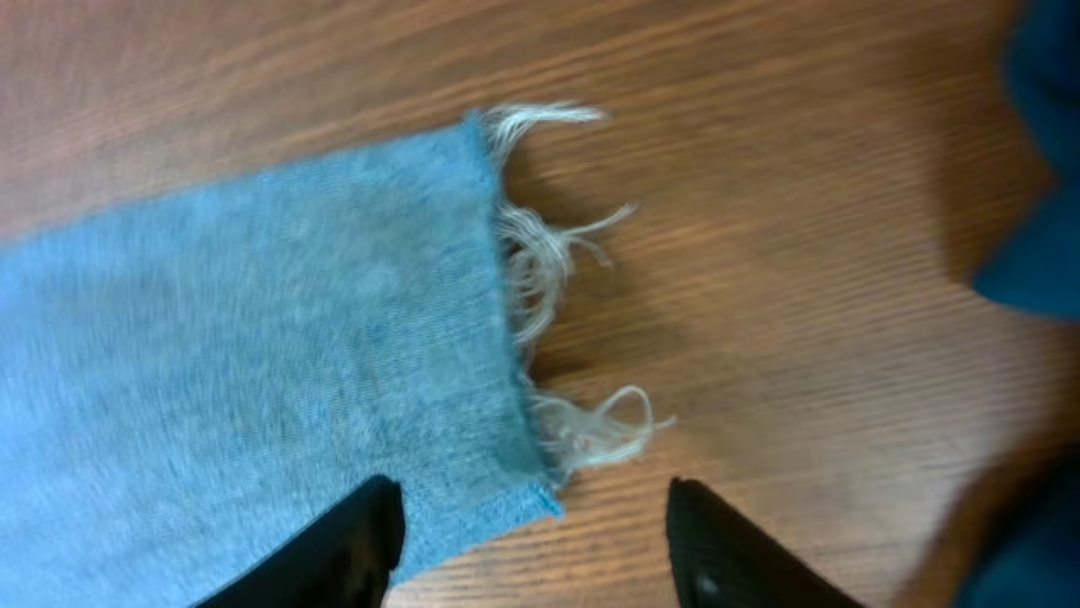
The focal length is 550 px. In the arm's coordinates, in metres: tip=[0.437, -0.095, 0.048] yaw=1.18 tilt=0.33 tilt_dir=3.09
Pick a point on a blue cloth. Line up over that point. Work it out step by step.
Blue cloth: pixel (257, 348)
Spot straight below the gripper: (559, 404)
Error right in the picture: about -0.089 m
Error up in the picture: about 0.013 m
Picture right, in the arm's axes = (cos(yaw), sin(yaw)) = (cos(1.18), sin(1.18)) = (0.381, 0.925)
Picture up, in the arm's axes = (-sin(yaw), cos(yaw)) = (-0.925, 0.381)
Move = error right * picture right + error up * picture up = -0.089 * (0.381, 0.925) + 0.013 * (-0.925, 0.381) = (-0.046, -0.077) m
Goal = tip + move = (0.437, -0.095) + (-0.046, -0.077) = (0.391, -0.172) m
Length of the move = sqrt((-0.046)^2 + (-0.077)^2) = 0.090 m
Already lined up (within 0.02 m)? 0.090 >= 0.02, so no
